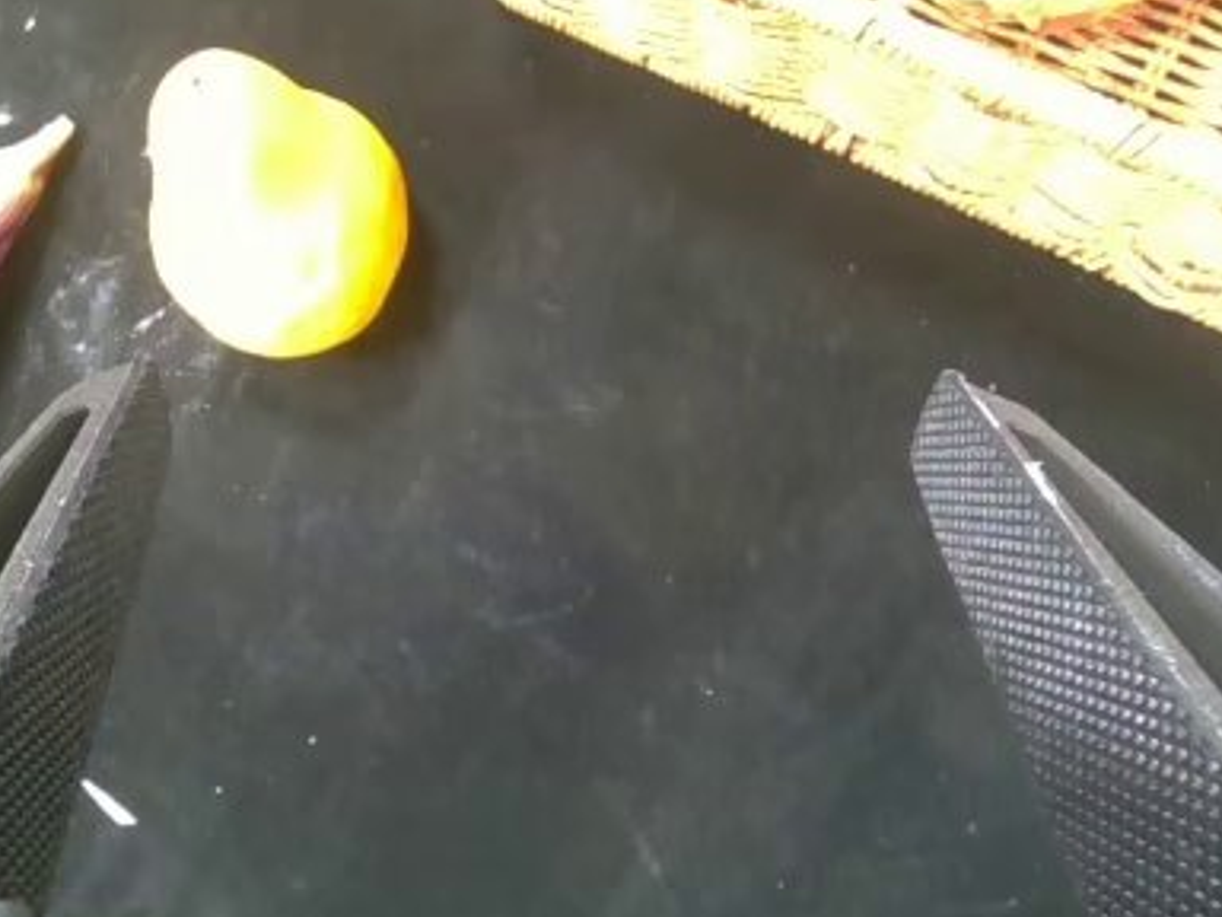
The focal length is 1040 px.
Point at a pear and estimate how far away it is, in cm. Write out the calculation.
Position in the image: (275, 205)
Endpoints: (278, 71), (278, 358)
Span in the image = 358 - 71 = 287 px
Real span ≈ 7.2 cm
Depth = focal length · real span / span in the image = 1040 · 7.2 / 287 = 26.1 cm
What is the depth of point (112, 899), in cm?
30.4
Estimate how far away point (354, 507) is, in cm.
30.1
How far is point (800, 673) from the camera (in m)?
0.259
